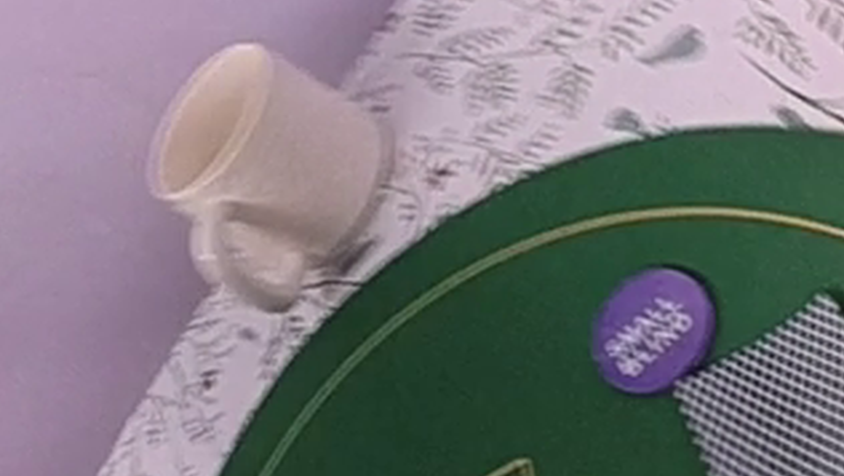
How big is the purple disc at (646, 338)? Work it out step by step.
Actual size ~ 4.7 cm
Endpoints: (608, 377), (700, 285)
Apparent size = sqrt((700 - 608)**2 + (377 - 285)**2) = 130 px
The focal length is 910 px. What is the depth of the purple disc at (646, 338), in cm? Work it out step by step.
Distance = focal length * actual size / apparent size = 910 * 4.7 / 130 = 32.9 cm
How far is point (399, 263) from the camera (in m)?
0.43
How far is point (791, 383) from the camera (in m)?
0.28
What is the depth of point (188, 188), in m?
0.42
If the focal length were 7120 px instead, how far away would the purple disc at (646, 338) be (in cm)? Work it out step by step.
Distance = focal length * actual size / apparent size = 7120 * 4.7 / 130 = 257.4 cm
